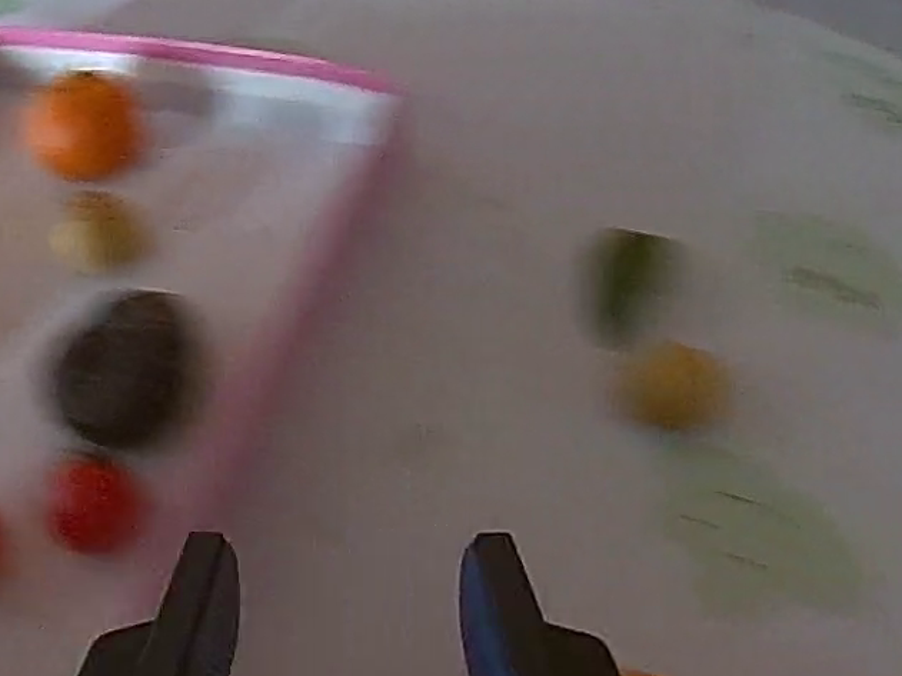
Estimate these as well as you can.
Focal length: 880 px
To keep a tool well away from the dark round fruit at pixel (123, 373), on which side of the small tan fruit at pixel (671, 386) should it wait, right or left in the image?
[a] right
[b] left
a
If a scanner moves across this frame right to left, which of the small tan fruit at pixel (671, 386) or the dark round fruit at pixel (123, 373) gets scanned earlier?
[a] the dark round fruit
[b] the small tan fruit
b
